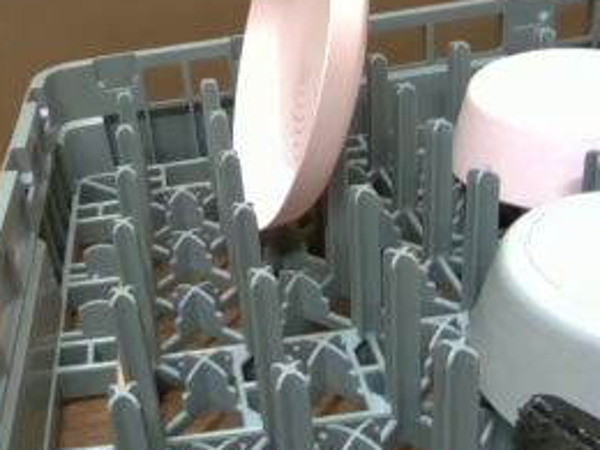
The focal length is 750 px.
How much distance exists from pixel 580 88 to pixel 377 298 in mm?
151

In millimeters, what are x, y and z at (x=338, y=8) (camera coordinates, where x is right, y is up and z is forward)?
(15, 93, 323)

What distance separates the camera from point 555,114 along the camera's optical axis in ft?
1.276

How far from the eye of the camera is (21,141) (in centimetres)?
38.4

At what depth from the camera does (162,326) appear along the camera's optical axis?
0.399 metres

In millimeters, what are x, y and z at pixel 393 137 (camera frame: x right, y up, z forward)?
(55, 55, 477)

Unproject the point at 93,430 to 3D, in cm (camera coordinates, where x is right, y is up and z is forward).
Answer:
(-9.6, -9.5, 34.3)

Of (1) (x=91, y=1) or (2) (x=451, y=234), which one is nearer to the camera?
(2) (x=451, y=234)

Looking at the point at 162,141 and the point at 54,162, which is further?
the point at 162,141

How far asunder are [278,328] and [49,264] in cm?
16.0

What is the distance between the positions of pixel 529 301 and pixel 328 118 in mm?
113

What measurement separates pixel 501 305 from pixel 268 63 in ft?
0.793

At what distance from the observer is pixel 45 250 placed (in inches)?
14.93

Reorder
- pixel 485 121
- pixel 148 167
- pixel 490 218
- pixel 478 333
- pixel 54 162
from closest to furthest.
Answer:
1. pixel 478 333
2. pixel 490 218
3. pixel 485 121
4. pixel 54 162
5. pixel 148 167

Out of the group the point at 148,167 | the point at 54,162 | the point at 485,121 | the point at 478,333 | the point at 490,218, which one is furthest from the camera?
the point at 148,167

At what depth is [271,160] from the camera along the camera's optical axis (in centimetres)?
45.0

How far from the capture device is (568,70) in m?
0.423

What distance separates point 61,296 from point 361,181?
19.8cm

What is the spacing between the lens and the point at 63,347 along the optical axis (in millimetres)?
368

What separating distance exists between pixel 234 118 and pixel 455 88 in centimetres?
14.8

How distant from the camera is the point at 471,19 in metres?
0.526

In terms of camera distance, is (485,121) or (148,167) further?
(148,167)

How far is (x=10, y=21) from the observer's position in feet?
1.814
